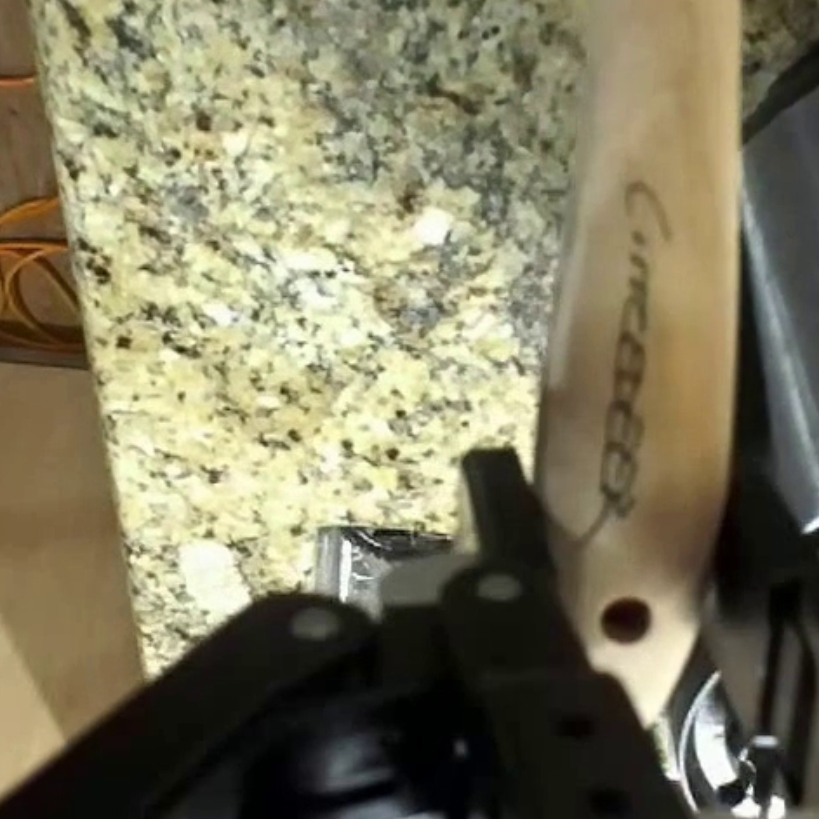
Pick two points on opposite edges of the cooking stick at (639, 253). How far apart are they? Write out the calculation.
True span ≈ 2.0 cm
Endpoints: (567, 250), (737, 259)
Apparent span = √((737 - 567)² + (259 - 250)²) = 170 px
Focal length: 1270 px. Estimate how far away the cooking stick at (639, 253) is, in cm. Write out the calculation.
Depth = focal length × true span / apparent span = 1270 × 2.0 / 170 = 14.9 cm
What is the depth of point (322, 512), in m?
0.590
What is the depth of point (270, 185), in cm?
44.5
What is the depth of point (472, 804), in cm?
11.4
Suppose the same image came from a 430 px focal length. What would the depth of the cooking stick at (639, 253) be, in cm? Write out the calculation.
Depth = focal length × true span / apparent span = 430 × 2.0 / 170 = 5.1 cm
